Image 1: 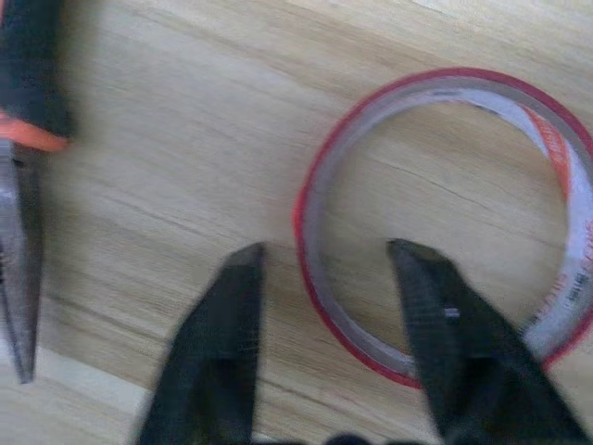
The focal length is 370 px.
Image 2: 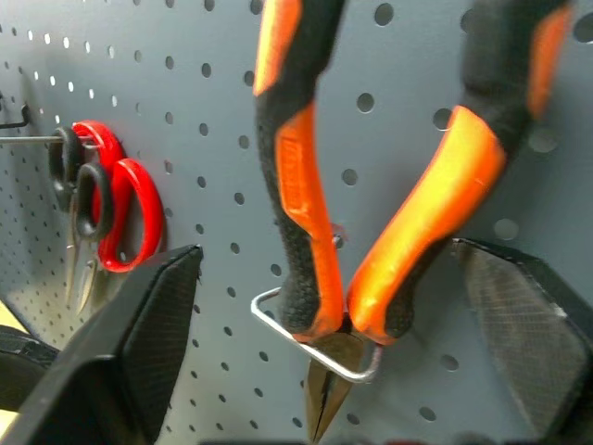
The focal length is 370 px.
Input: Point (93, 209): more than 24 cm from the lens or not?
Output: no
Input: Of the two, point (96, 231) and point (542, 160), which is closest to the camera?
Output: point (542, 160)
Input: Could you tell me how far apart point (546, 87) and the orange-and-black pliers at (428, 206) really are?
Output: 3.1 cm
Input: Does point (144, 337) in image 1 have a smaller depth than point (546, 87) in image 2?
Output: no
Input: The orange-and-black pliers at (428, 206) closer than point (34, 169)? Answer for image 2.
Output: yes
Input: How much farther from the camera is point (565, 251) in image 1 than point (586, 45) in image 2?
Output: 3.0 cm
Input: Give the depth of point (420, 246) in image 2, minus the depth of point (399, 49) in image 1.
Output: -2.2 cm
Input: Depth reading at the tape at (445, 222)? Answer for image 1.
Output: 11.0 cm
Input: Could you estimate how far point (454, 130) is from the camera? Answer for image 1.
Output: 10.7 cm
